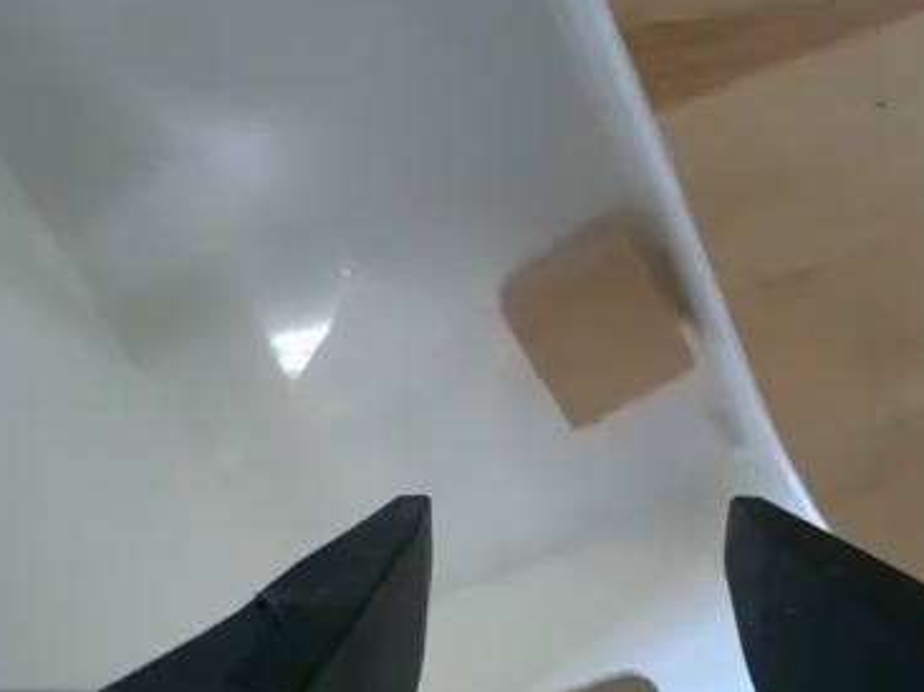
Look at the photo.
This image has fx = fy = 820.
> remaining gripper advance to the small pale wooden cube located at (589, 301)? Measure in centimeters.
About 6.6 cm.
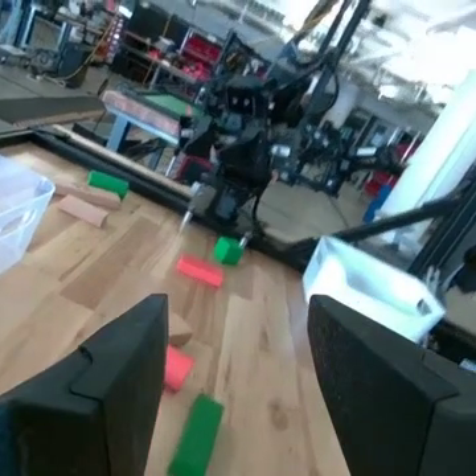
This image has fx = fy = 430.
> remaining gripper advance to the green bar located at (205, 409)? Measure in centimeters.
About 17.3 cm.
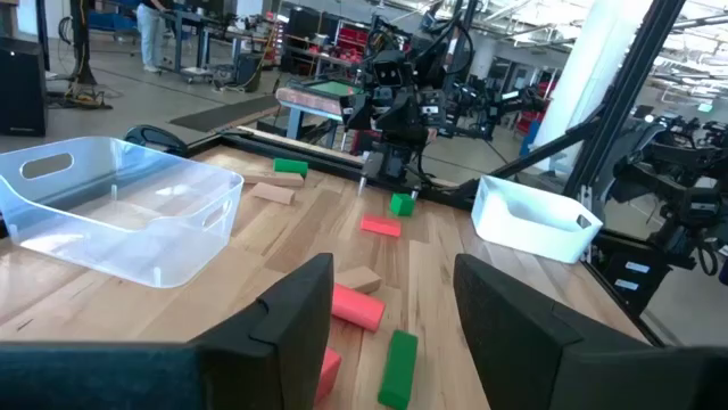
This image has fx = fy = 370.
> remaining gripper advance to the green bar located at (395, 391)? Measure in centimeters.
About 12.2 cm.
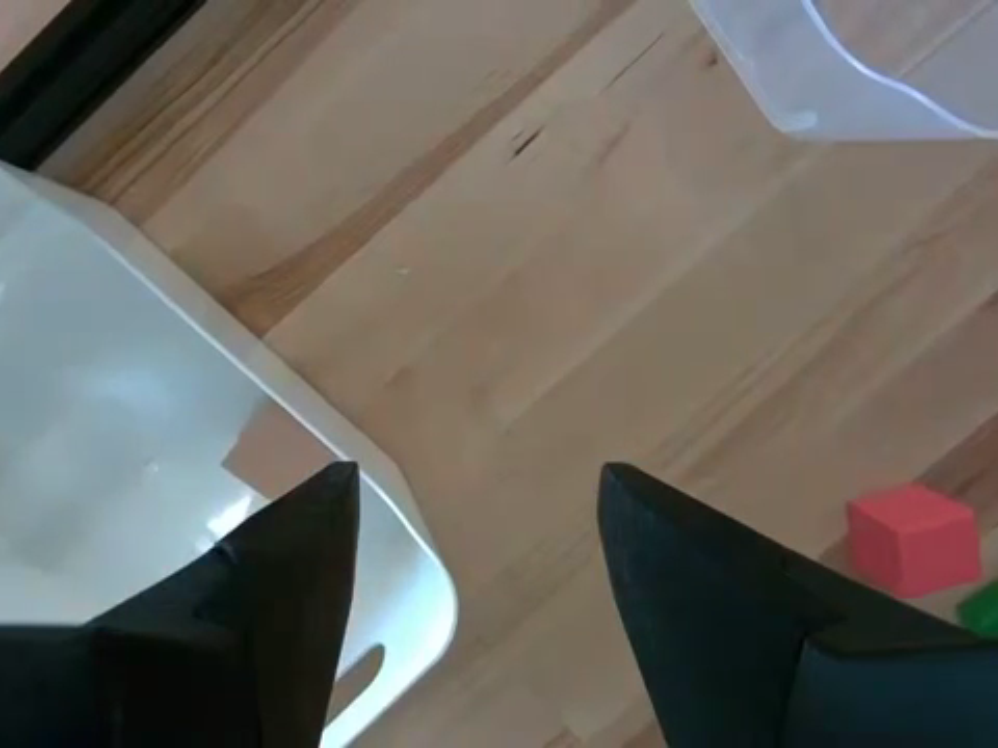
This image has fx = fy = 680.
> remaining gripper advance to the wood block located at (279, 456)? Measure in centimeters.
About 11.5 cm.
